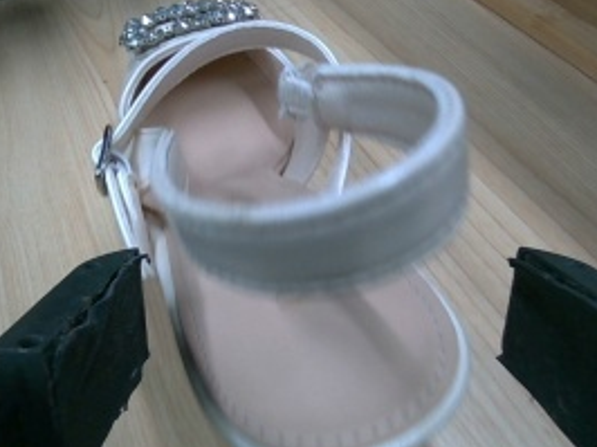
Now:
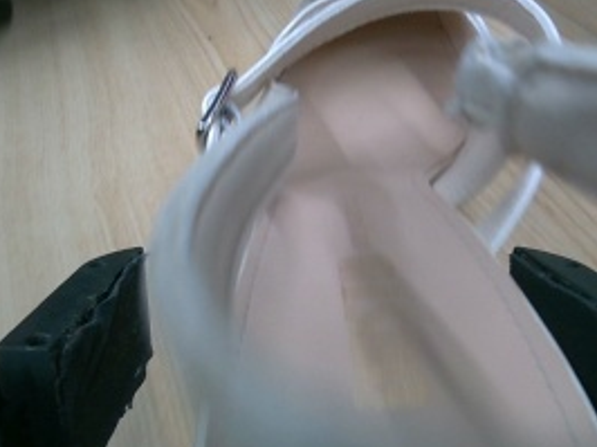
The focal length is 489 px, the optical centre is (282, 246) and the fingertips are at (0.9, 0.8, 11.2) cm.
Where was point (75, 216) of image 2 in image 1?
out of view
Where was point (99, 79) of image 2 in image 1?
[1, 118]
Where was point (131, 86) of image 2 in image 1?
[30, 125]
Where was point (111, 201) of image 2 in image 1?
[2, 229]
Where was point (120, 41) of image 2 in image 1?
[23, 83]
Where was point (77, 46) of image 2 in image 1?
out of view
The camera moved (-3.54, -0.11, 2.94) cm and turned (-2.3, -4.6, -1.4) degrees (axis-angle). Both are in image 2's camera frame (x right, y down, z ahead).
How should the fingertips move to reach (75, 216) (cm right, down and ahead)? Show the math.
Same point in image 1: out of view, so can't triangulate
Depth by eye ≈ 17.1 cm
Right of the camera = (x - centre x) × depth / focal length = (75 - 282) × 17.1 / 489 = -7.2 cm
Down from the camera = (y - centre y) × depth / focal length = (216 - 246) × 17.1 / 489 = -1.0 cm
Offset = (right, down, depth) - fingertips = (-7.2, -1.0, 17.1) - (0.9, 0.8, 11.2) = (-8.1, -1.8, 5.9) cm
Between the fingers? no
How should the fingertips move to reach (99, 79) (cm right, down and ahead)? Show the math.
Same point in image 1: (1, 118)
Lens distortion: small
With the camera's turn undone = (1, 118) rotated by (2.3, 4.6, 1.4) degrees = (51, 96)
Parallax in x = 51 - 99 = -48 px
Pixels from centre = 51 - 282 = -231 px
Depth = (focal length × move right - pixels from centre × move ahead) / parallax = (489 × (-3.54) - (-231) × 2.94) / (-48) = (-1731.06 - (-679.14)) / (-48) = -1051.92 / (-48) = 21.9 cm
Right of the camera = (x - centre x) × depth / focal length = (99 - 282) × 21.9 / 489 = -8.2 cm
Down from the camera = (y - centre y) × depth / focal length = (79 - 246) × 21.9 / 489 = -7.5 cm
Offset = (right, down, depth) - fingertips = (-8.2, -7.5, 21.9) - (0.9, 0.8, 11.2) = (-9.1, -8.3, 10.7) cm
Between the fingers? no
